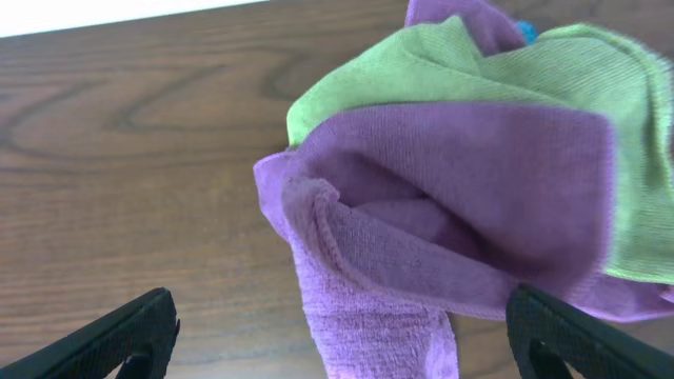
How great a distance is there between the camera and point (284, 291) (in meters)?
0.254

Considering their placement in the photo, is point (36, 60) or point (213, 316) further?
point (36, 60)

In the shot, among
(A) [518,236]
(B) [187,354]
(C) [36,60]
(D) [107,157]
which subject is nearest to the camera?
(A) [518,236]

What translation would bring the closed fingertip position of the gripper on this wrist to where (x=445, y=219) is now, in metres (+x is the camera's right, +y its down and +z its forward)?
(0.061, -0.018, 0.092)

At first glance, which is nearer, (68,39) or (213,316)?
(213,316)

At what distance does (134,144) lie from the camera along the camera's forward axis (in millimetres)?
291

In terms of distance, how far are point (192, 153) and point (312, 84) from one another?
117mm

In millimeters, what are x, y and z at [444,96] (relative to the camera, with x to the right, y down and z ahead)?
(63, -52, 192)

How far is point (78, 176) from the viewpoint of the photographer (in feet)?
0.943

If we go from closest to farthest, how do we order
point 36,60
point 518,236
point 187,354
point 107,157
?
1. point 518,236
2. point 187,354
3. point 107,157
4. point 36,60

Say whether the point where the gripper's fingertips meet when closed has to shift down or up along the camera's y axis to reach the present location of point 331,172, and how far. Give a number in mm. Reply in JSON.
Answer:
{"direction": "up", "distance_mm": 44}

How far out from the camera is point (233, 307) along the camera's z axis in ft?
0.830

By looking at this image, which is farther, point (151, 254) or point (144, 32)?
point (144, 32)

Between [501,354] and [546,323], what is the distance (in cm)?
19.4

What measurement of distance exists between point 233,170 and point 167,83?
0.347 feet

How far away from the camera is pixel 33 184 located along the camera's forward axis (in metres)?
0.288

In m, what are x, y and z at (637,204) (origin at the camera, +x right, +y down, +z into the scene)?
(0.168, 0.009, 0.187)

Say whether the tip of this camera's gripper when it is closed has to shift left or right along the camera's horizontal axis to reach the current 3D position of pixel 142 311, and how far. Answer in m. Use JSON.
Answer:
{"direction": "left", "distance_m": 0.047}

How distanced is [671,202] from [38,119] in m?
0.470

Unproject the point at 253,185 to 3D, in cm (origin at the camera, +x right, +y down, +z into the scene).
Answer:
(-6.5, -0.2, 27.5)

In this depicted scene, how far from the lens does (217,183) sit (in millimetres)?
278

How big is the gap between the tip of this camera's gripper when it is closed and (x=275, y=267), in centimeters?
17.1

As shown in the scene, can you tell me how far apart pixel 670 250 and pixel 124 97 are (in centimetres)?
40.6

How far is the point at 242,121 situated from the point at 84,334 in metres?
0.238

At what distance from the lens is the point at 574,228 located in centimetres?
15.1

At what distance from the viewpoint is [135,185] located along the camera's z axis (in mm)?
282

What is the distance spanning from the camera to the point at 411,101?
0.202m
